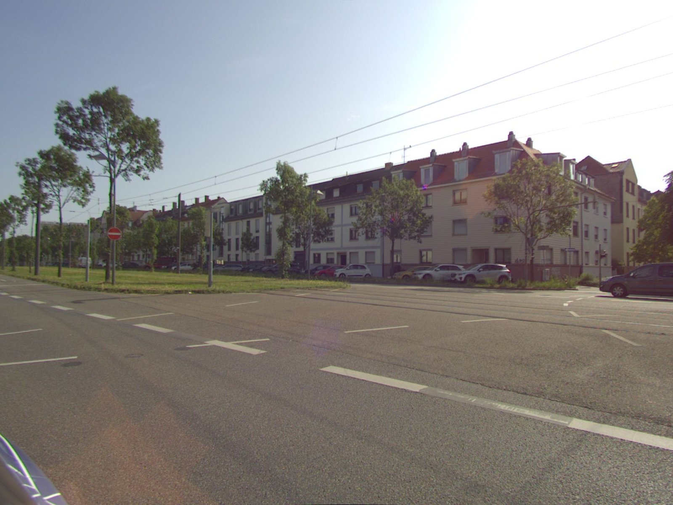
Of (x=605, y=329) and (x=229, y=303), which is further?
(x=229, y=303)

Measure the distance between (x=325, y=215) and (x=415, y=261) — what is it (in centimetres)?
1665

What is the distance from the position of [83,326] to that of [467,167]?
38402mm

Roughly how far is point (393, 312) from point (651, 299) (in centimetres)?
1454

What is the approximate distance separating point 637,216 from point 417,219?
46.7 m

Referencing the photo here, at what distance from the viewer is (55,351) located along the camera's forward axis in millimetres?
8572

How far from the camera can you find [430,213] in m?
45.3

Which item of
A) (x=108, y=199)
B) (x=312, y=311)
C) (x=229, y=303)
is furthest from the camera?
(x=108, y=199)

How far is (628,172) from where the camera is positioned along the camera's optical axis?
191 feet

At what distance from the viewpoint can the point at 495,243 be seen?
39704 millimetres

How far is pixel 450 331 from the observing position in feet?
30.9

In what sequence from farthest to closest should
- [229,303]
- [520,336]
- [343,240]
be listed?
[343,240] → [229,303] → [520,336]

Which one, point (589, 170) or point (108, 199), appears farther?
point (589, 170)

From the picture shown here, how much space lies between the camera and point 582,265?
43.8 metres

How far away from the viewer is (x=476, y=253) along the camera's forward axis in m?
41.1

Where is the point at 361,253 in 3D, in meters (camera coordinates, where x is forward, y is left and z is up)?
(52.97, -3.14, -0.17)

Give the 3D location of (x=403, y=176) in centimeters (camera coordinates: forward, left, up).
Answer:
(5292, -851, 938)

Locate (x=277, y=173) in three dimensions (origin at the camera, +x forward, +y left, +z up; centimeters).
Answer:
(2963, 408, 540)

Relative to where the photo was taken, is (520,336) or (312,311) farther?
(312,311)

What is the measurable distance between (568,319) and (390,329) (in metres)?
5.06

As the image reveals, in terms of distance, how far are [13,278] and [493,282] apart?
53.9 metres

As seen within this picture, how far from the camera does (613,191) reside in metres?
56.3

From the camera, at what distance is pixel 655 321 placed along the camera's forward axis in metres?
10.7
